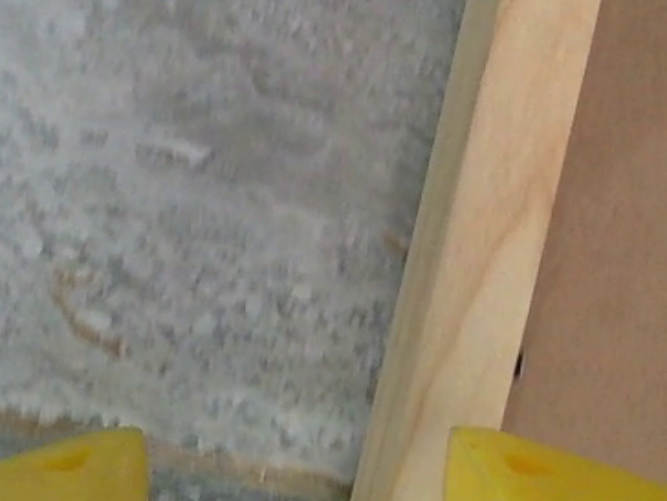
Using depth, how far is the spot at (x=481, y=246) from the spot at (x=41, y=340)? Roughly is fine.
3 inches
is the spot at (x=448, y=145) closer than 8 inches to the camera
Yes or no?
yes
camera distance: the spot at (x=590, y=479) less than the spot at (x=41, y=340)? Yes or no?
yes
